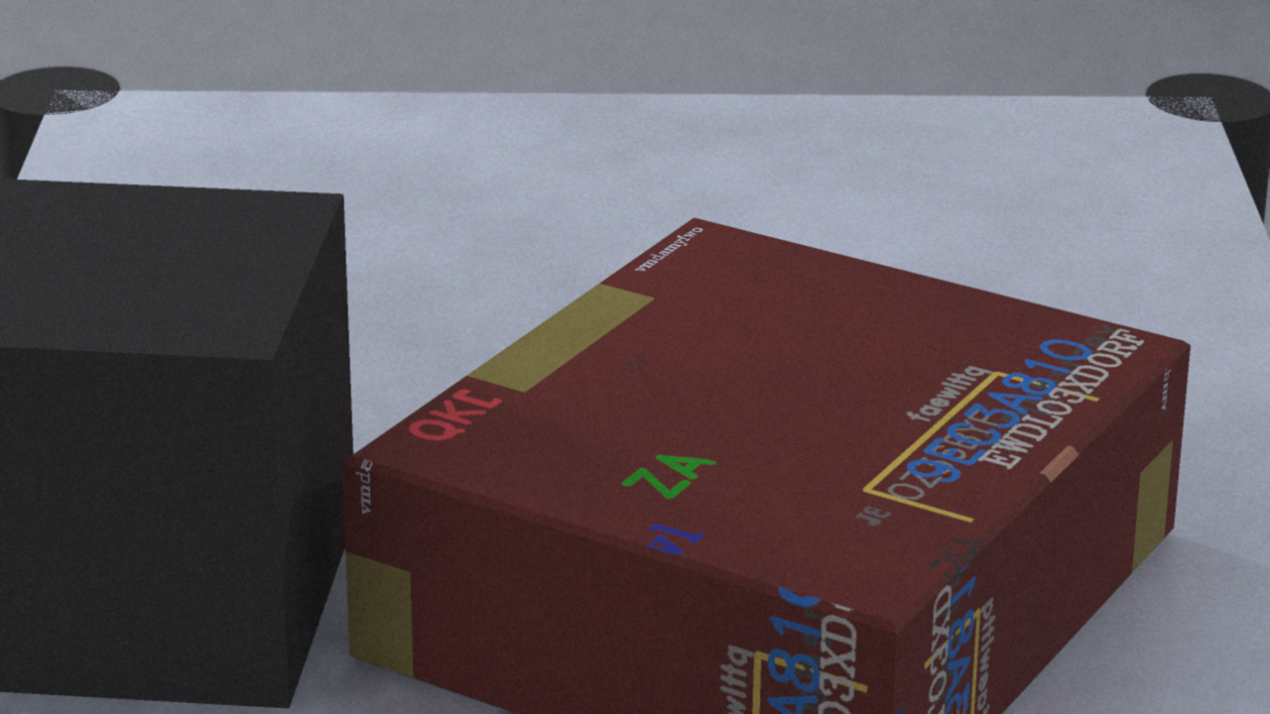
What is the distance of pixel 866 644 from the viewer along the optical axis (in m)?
0.35

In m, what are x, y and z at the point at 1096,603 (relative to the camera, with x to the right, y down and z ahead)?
(0.056, 0.030, 0.399)

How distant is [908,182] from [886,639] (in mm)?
182

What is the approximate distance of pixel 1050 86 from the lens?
3394 millimetres

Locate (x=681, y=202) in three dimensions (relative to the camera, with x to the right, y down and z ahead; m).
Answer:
(0.007, -0.024, 0.510)

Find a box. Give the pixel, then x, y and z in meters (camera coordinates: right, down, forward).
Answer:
(766, 493), at (0.015, 0.015, 0.370)

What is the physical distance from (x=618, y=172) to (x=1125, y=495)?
14.5cm

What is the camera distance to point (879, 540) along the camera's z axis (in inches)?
14.20

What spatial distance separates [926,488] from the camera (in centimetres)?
37.1

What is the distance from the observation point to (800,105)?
1.791 feet

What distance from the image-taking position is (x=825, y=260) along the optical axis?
42.6 centimetres

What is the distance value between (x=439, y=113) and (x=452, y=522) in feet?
0.59

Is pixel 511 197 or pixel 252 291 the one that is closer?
pixel 252 291

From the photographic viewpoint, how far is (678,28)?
3.54 m

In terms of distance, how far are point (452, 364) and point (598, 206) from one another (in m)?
0.06

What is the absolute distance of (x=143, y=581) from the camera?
374 millimetres

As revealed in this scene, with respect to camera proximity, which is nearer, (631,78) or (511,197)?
(511,197)

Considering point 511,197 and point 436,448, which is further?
point 511,197
